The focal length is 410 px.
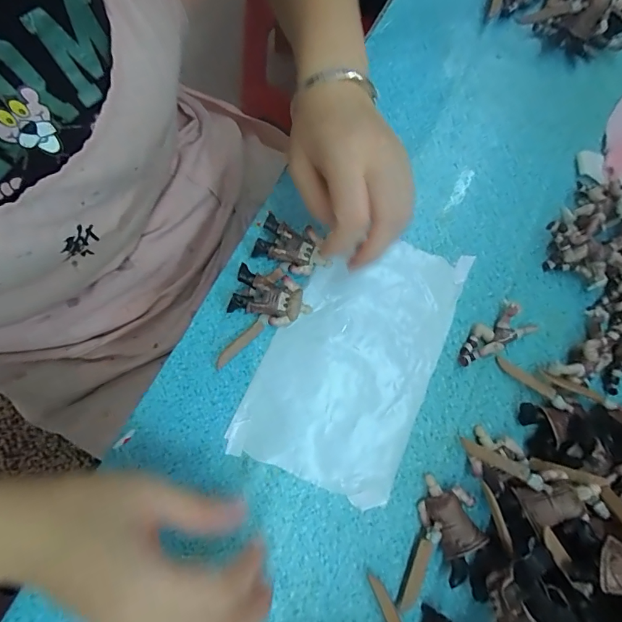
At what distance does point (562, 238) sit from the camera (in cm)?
32.2

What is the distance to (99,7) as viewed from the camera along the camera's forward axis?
0.689 feet

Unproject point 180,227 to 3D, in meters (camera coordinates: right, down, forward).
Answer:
(-0.127, -0.081, 0.392)

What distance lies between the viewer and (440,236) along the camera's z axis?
33.8 cm

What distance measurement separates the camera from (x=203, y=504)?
0.715ft

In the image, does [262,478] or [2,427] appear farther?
[2,427]

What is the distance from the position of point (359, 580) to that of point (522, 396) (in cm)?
17.4

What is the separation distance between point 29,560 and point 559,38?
0.56 meters

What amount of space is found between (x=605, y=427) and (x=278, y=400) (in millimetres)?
222

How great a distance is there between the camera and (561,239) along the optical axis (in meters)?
0.32

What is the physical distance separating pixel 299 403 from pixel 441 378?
10.9 cm

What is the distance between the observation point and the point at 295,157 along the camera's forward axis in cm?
26.5

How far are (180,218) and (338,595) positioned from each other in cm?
33.4

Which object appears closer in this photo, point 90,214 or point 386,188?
point 386,188

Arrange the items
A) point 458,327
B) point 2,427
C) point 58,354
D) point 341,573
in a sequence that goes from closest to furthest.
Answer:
point 341,573
point 458,327
point 58,354
point 2,427

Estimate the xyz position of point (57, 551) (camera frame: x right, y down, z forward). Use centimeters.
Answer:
(-11.7, 11.1, 18.7)

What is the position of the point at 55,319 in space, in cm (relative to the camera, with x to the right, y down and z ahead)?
(-23.0, 0.8, 36.2)

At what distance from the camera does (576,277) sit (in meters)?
0.33

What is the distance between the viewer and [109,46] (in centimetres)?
21.7

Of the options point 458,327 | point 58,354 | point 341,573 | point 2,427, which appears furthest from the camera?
point 2,427

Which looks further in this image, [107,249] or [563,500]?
[107,249]

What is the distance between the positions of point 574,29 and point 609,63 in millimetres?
57

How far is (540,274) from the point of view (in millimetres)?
336
